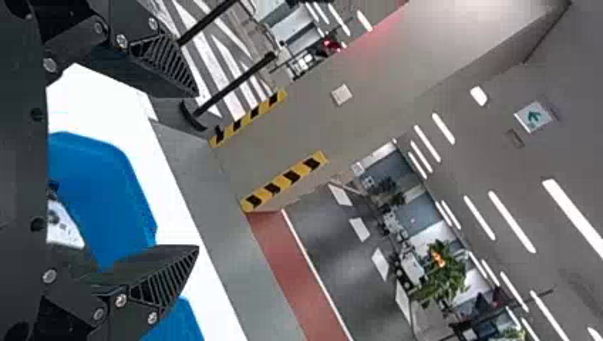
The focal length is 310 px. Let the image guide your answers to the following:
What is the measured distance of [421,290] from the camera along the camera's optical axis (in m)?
8.063

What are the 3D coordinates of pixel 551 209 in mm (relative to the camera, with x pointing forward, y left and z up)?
(4020, -3214, -532)

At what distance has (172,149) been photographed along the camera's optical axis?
2.121 m

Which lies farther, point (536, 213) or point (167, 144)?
point (536, 213)

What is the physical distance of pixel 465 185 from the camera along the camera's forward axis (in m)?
7.376

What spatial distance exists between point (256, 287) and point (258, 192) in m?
0.743

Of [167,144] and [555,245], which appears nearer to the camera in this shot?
[167,144]

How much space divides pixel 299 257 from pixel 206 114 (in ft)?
5.585

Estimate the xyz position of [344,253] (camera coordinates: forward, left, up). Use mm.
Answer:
(4829, -603, -1324)

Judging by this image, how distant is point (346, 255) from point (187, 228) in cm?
457.6

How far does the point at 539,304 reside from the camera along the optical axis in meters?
7.210

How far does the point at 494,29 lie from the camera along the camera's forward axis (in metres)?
2.091

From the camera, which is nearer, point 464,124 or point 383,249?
point 464,124

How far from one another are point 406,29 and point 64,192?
2.436 metres

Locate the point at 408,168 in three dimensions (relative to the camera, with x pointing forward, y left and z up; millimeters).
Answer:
(12093, -4017, 30)

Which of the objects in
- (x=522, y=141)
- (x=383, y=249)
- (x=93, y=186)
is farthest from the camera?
(x=383, y=249)

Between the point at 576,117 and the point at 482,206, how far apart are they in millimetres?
5064

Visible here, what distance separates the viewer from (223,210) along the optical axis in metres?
2.257

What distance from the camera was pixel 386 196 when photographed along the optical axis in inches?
469.70

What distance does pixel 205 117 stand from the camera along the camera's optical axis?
9.726ft

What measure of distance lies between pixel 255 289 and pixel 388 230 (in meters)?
10.580

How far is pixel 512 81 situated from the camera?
10.069 feet

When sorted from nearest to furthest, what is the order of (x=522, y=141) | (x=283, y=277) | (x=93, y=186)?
(x=93, y=186) < (x=283, y=277) < (x=522, y=141)
